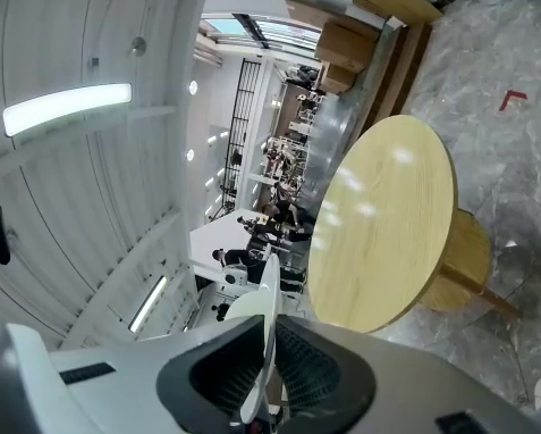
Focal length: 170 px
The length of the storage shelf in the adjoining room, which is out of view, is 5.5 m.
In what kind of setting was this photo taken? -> The photo was taken in a large indoor space, resembling a workshop or warehouse, with several people in the background.
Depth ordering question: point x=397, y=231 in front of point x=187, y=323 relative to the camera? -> yes
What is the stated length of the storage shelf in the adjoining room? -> 5.5 m
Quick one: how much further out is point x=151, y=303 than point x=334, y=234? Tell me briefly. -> Around 1.9 m, I think.
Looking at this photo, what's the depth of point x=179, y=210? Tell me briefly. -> Depth: 3.2 m.
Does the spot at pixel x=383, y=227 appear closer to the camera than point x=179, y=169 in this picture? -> yes
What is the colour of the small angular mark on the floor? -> Red
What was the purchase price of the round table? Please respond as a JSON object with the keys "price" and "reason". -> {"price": null, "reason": "The price cannot be determined from the photo."}
